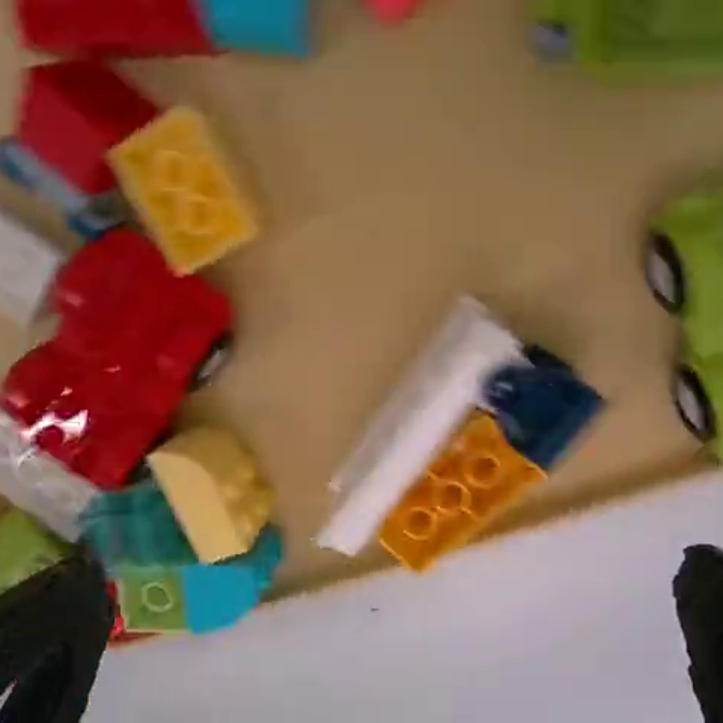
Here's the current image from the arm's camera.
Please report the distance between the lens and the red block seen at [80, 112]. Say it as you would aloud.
twenty centimetres
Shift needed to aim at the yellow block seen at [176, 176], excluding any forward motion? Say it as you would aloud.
eight centimetres to the left, four centimetres up
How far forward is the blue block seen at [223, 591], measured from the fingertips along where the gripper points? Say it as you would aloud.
ten centimetres
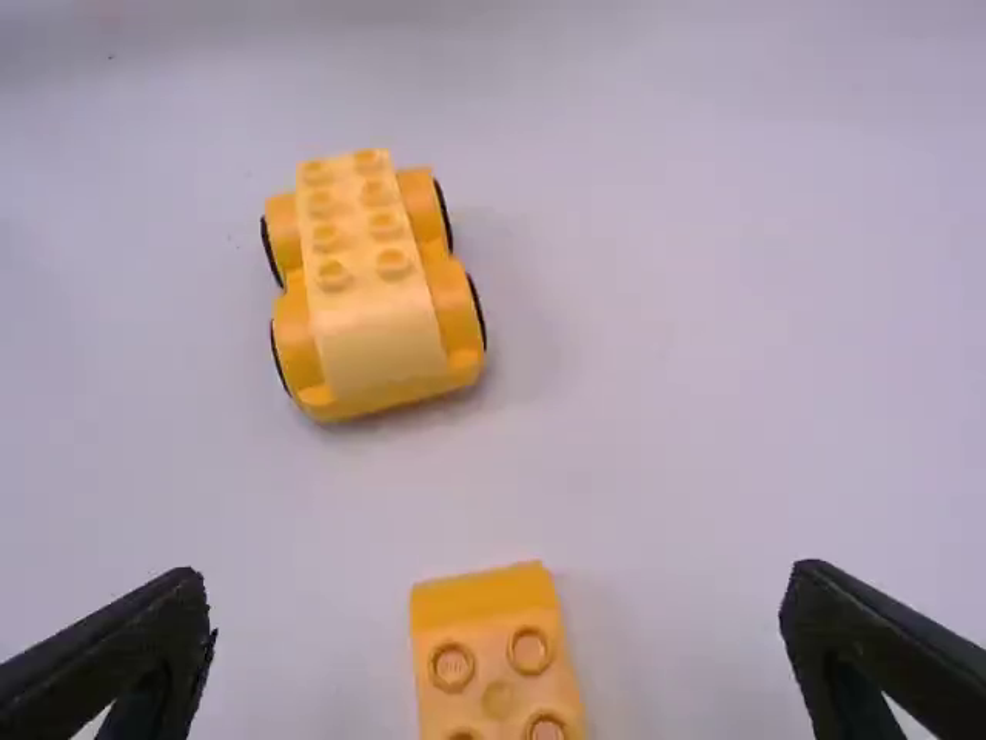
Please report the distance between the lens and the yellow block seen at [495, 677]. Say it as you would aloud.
twelve centimetres
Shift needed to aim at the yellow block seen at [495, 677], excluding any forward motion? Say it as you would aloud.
zero centimetres to the left, four centimetres down
